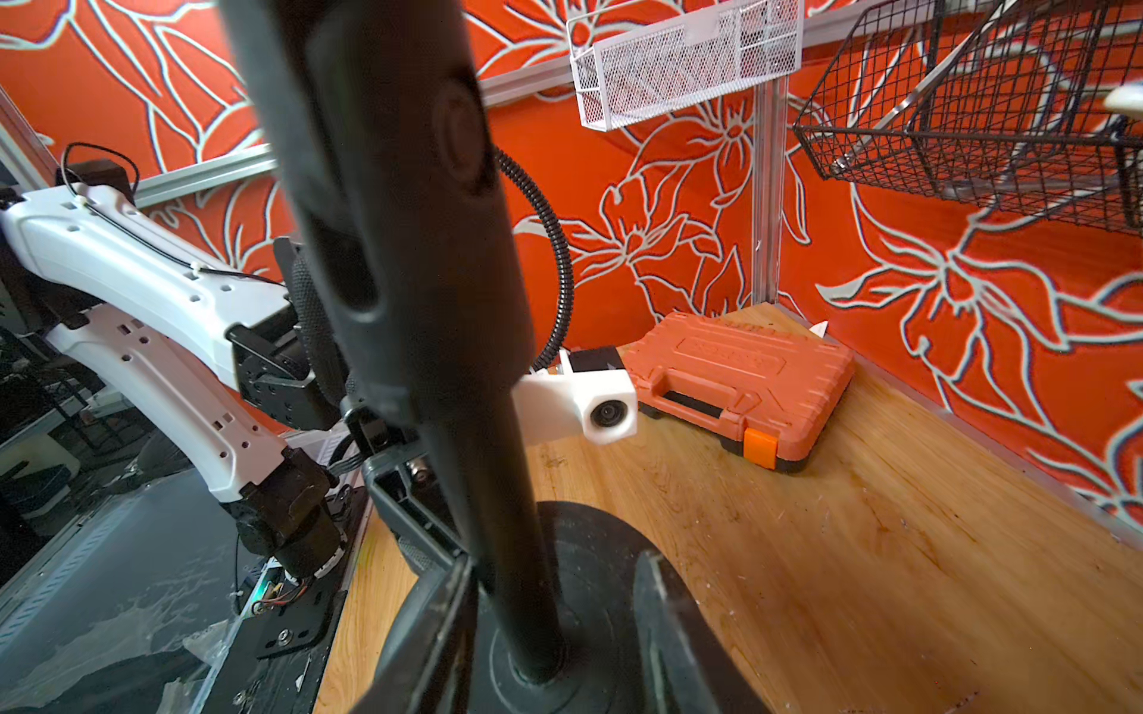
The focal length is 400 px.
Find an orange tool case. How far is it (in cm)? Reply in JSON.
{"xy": [756, 382], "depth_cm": 50.0}
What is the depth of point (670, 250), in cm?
74.0
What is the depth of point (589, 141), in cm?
63.7
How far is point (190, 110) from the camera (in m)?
0.54
